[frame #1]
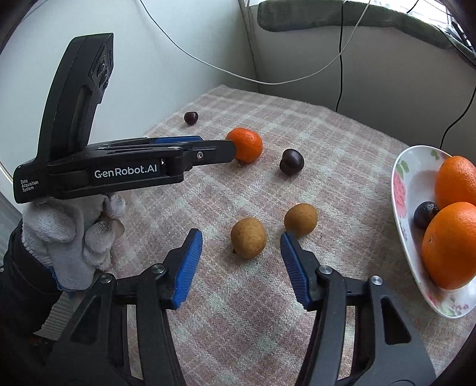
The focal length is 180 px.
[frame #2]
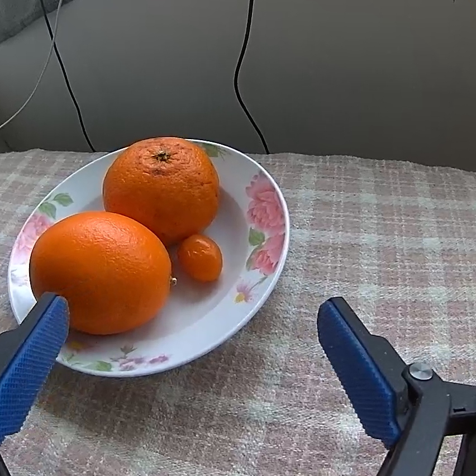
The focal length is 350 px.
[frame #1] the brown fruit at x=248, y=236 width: 26 mm
